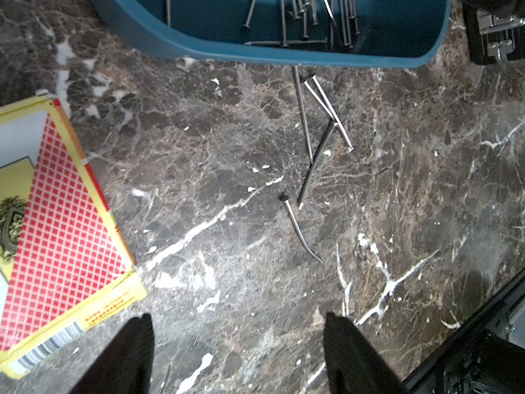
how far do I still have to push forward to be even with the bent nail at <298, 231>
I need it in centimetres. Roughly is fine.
12 cm.
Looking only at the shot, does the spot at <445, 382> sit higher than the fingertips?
No.
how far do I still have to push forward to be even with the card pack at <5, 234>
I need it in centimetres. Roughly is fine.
4 cm.
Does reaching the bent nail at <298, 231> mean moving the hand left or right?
Right.
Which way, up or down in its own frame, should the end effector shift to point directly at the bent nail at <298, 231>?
Down.
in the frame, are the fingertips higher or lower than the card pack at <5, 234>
Lower.
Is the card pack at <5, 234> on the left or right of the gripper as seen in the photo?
Left.
